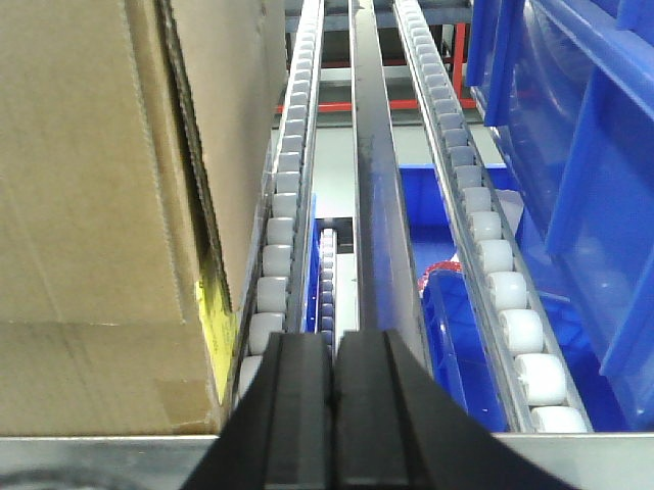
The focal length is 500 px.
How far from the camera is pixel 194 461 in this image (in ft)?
0.796

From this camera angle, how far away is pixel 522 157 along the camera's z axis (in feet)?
1.512

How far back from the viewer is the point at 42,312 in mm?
205

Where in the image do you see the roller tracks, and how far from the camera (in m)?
(491, 275), 0.349 m

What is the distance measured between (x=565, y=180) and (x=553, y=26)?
0.116m

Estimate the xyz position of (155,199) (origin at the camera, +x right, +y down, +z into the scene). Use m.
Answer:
(-0.060, -0.010, 0.179)

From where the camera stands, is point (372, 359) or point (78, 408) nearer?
point (372, 359)

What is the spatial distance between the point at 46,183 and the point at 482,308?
27.2 cm

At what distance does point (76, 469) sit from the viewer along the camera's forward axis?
24.5cm

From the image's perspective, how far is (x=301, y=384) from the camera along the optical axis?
0.292ft

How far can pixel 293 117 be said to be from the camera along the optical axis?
1.947 feet

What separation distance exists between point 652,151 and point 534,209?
0.664ft

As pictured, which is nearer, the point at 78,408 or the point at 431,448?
the point at 431,448

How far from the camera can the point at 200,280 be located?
0.215 m

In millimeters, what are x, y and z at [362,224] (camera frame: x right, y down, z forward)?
(29, -3, 407)

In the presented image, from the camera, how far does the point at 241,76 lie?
326mm

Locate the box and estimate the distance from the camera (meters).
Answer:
(93, 203), 0.177 meters

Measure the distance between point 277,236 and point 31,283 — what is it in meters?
0.238

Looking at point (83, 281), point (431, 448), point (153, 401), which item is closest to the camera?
point (431, 448)
